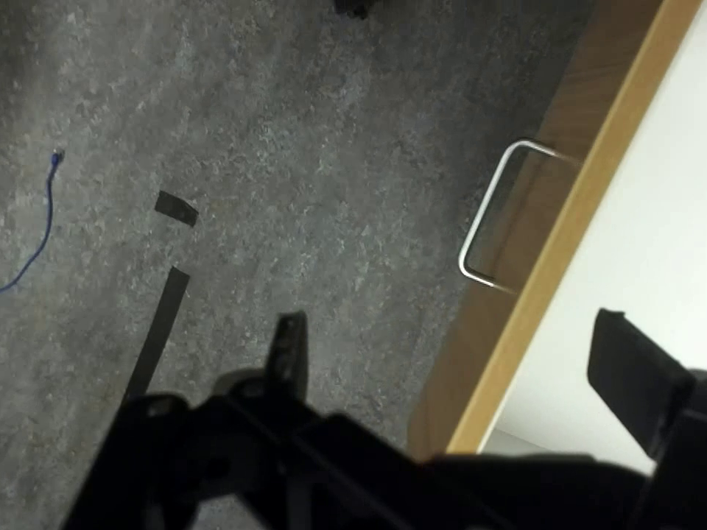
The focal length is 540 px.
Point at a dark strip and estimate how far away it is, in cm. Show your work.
Location: (171, 205)
Edges: (157, 200), (197, 217)
Span in the image = sqrt((197 - 157)**2 + (217 - 200)**2) = 43 px
True span ~ 9.8 cm
Distance = focal length * true span / span in the image = 540 * 9.8 / 43 = 123.1 cm
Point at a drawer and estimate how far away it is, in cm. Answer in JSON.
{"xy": [636, 30], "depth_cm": 30.6}
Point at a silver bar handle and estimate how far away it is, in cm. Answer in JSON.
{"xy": [525, 142], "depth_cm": 37.0}
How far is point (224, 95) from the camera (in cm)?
113.8
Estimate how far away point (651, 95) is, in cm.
29.4
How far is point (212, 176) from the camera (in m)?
1.183
